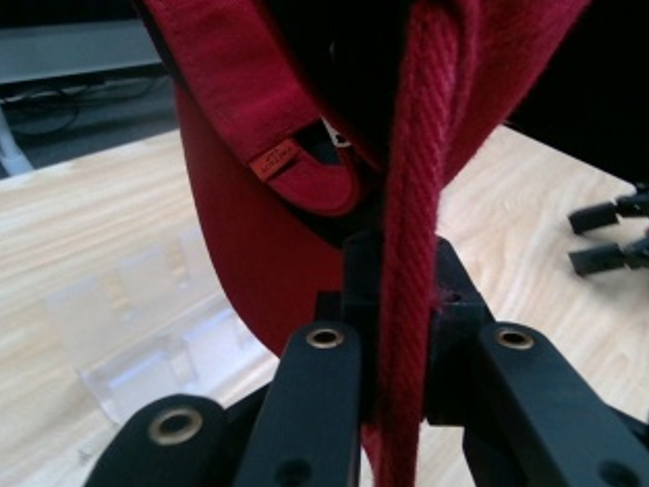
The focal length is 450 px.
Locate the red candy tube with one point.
no red candy tube in view
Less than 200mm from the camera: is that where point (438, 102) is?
yes
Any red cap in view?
yes
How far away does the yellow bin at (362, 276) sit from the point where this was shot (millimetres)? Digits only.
not in the image
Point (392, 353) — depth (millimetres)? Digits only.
76
